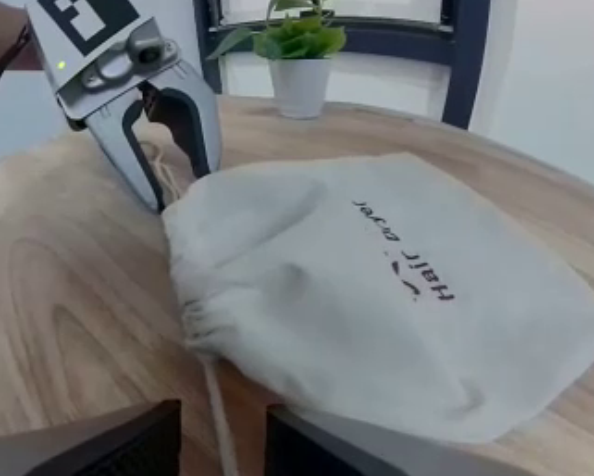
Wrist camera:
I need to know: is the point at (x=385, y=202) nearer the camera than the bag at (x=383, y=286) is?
no
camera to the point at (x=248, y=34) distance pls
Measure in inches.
approx. 15.2 in
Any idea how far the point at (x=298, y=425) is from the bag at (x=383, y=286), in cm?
approx. 9.2 cm
